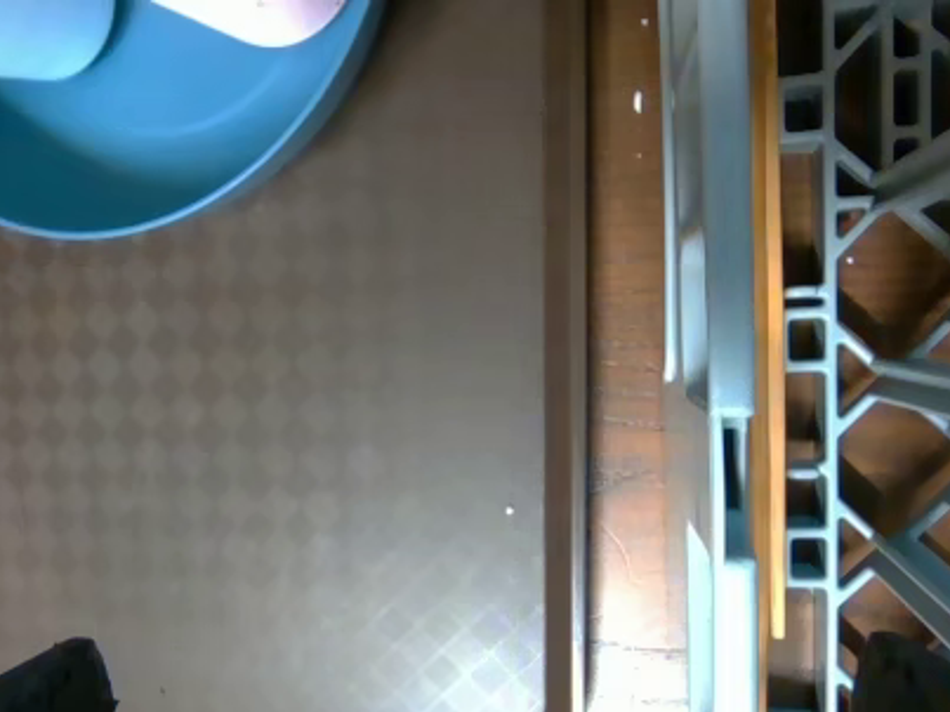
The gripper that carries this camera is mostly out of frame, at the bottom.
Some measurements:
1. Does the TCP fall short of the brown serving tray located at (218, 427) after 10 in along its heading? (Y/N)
N
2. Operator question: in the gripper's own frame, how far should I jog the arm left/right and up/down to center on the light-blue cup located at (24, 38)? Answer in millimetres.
The alignment correction needed for the light-blue cup located at (24, 38) in the tool frame is 142 mm to the left and 82 mm up.
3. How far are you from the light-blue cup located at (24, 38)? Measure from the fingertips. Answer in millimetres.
Distance is 258 mm.
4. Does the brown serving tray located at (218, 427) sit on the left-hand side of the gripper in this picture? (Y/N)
Y
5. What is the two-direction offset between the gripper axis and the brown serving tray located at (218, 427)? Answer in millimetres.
It's 94 mm to the left and 51 mm down in the gripper's frame.
